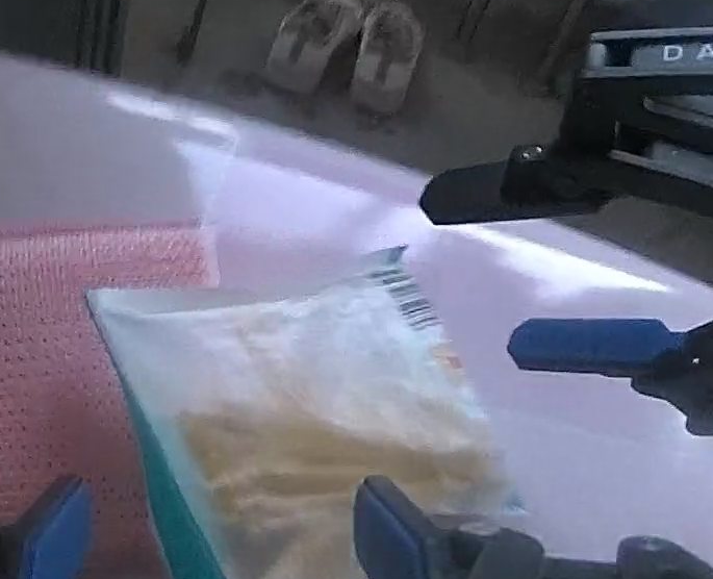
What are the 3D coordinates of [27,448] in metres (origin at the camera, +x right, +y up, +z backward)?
(-0.094, -0.046, -0.205)

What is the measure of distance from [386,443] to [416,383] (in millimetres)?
24

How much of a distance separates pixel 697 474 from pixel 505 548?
0.26 metres

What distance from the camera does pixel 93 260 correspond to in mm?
234

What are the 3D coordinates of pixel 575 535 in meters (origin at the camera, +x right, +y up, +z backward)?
(0.084, -0.090, -0.273)

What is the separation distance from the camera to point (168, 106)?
352 millimetres

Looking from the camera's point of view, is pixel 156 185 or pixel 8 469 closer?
pixel 8 469

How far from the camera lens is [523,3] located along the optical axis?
1.24 meters

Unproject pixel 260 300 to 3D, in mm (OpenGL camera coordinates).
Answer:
(-27, -3, -219)

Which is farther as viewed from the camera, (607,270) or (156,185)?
(607,270)

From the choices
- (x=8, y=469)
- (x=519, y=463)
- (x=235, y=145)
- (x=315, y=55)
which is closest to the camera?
(x=8, y=469)

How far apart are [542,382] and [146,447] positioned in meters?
0.18

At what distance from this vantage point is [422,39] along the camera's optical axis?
1191mm

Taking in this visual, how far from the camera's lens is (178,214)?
1.021ft

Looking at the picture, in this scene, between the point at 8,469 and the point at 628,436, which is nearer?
the point at 8,469

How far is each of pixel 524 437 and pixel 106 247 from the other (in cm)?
17.1

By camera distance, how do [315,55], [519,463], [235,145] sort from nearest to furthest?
[519,463] < [235,145] < [315,55]

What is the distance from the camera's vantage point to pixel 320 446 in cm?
20.0

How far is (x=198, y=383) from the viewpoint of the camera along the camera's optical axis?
0.19 m

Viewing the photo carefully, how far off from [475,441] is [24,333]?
0.451ft

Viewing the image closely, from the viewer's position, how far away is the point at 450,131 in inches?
44.78

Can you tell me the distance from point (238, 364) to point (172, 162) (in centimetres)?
15.5

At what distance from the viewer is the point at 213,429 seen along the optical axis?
0.19 meters
